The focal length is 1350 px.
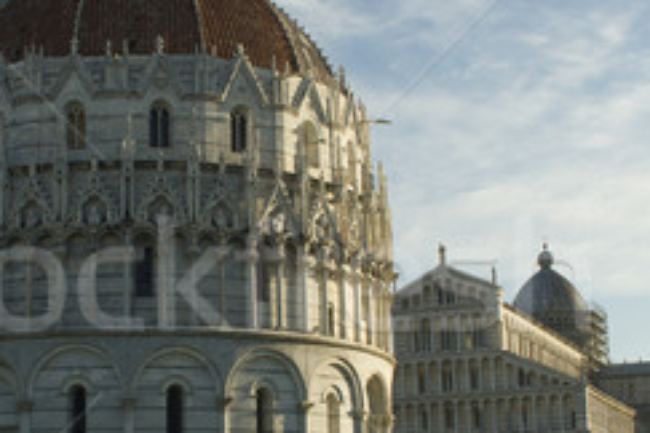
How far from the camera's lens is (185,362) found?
49404mm

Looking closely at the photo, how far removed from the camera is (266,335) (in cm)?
5055

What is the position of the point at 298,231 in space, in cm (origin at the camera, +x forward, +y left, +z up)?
(5264, 105, -57)

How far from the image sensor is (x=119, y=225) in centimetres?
4972

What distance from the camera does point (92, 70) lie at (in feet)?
175

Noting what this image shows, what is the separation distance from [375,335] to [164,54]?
48.6ft

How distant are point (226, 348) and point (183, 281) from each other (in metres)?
2.95

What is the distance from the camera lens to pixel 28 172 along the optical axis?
5174cm

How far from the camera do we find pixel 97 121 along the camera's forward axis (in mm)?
52037

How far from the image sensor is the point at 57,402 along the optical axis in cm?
4869

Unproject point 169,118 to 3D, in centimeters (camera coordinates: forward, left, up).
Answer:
(5260, 604, 380)

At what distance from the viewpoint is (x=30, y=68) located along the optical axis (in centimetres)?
5308

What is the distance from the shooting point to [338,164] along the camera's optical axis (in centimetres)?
5687

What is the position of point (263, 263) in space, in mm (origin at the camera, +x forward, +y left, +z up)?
(51696, 2359, -1787)

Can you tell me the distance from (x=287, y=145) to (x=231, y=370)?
9932 millimetres

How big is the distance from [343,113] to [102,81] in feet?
36.7

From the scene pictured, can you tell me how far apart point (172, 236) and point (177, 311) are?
280 cm

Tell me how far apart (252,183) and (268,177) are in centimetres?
150
